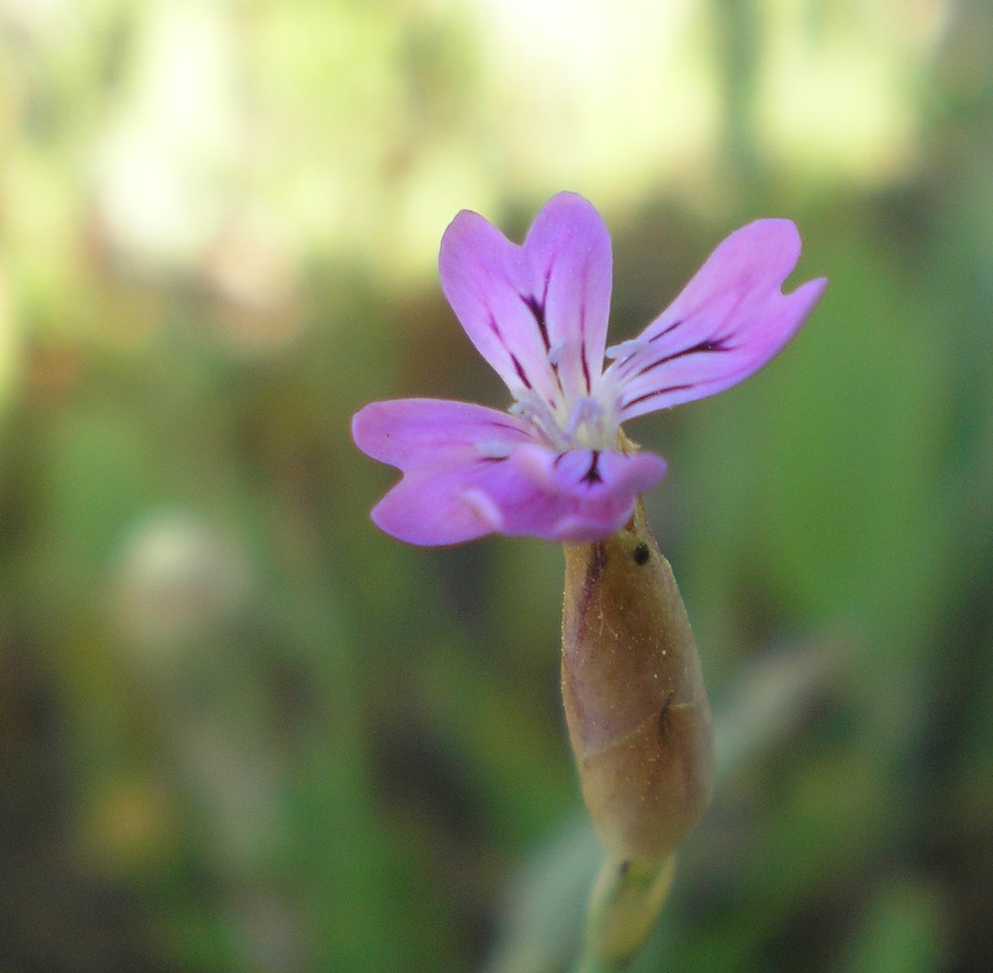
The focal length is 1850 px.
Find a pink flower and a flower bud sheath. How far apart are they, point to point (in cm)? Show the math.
Pink flower: pixel (570, 379), depth ≈ 6.4 cm
Flower bud sheath: pixel (633, 694), depth ≈ 5.8 cm
Difference in the image plane ≈ 1.0 cm
Depth difference = 6.4 - 5.8 = 0.6 cm
Total distance = √(difference in the image plane² + depth difference²) = √(1.0² + 0.6²) = 1.2 cm
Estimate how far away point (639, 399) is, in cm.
6.1
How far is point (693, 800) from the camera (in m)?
0.061
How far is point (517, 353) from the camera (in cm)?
6.4
